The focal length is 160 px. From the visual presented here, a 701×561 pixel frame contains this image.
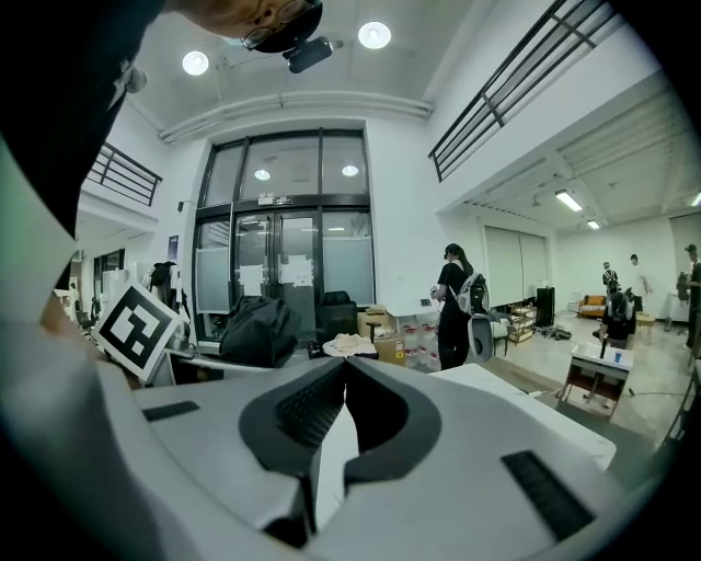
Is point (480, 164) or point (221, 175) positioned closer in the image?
point (480, 164)

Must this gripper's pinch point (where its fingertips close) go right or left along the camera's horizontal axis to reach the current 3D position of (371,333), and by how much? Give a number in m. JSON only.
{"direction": "right", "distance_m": 0.246}

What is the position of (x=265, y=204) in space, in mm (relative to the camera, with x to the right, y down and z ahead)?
(-1482, -1290, 2599)

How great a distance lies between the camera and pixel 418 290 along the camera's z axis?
2610 mm

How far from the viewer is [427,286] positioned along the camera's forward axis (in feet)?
8.618

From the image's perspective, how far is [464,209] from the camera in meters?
2.761

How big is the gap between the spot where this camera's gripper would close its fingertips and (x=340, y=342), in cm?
165.1

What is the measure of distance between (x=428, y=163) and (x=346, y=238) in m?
2.258

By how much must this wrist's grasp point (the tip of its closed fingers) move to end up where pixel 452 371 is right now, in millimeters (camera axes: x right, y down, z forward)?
(473, 375, 509)

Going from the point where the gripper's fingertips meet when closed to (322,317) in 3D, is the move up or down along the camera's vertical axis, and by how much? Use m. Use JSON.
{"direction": "down", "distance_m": 0.450}

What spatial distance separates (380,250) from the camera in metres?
2.593

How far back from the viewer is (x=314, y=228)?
275.1cm

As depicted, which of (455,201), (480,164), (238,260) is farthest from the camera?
(238,260)

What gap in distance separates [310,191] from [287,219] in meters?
0.671

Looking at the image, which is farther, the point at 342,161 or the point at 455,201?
the point at 342,161

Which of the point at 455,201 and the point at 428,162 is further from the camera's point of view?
the point at 428,162

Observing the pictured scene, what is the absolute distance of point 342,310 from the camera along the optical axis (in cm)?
207.0

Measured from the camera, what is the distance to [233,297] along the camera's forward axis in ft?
8.419

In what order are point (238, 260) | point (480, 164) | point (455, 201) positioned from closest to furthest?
point (480, 164) → point (455, 201) → point (238, 260)

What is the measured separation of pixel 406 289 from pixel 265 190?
310.9 cm

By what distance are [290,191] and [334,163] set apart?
101.0cm

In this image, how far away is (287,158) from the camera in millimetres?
2758

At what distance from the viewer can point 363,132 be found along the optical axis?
2.863 meters

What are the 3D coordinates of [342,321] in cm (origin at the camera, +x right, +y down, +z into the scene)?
(-9.2, 55.4, 202.5)

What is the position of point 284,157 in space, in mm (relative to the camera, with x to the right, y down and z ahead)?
(-1307, -2404, 2754)

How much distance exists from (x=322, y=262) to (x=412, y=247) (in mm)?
1526

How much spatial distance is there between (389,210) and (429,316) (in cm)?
179.6
